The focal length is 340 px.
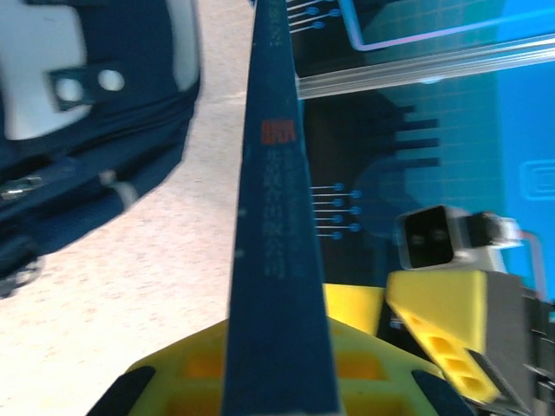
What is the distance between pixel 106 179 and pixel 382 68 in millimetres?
676

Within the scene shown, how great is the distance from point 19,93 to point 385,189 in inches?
25.61

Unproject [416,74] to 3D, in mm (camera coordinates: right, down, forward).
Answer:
(304, -291, 731)

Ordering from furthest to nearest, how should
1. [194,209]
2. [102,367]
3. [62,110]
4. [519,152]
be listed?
[519,152] > [194,209] > [102,367] > [62,110]

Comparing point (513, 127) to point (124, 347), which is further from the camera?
point (513, 127)

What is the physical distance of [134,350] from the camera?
33.3cm

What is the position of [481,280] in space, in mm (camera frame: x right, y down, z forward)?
(86, 31, 141)

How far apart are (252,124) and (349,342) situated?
53 mm

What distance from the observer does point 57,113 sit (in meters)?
0.21

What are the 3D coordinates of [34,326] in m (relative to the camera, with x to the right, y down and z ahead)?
(-0.180, 0.088, 0.247)

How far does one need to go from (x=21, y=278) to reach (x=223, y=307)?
0.28m

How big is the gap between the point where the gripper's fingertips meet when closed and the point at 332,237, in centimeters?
65.7

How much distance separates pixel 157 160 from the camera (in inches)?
12.12

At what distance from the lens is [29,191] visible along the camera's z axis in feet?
0.68

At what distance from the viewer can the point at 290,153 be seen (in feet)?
0.24

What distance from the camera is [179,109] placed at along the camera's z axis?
321 millimetres

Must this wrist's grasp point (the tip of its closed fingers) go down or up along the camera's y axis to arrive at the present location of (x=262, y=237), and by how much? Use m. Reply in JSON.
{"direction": "up", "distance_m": 0.029}

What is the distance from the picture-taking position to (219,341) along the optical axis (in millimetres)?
72

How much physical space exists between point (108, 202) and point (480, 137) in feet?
2.25

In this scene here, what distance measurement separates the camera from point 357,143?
0.76 m

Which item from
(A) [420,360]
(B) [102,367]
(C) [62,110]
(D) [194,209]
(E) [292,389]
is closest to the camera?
(E) [292,389]

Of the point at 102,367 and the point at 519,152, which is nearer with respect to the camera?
the point at 102,367

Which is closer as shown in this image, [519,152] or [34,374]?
[34,374]

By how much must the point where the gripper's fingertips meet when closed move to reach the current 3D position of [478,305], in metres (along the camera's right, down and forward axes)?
(0.080, 0.006, 0.043)

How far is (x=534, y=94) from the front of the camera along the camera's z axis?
25.35 inches

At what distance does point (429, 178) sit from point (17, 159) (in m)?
0.68

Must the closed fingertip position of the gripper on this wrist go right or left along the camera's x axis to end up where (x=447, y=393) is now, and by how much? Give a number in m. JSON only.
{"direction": "right", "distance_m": 0.027}
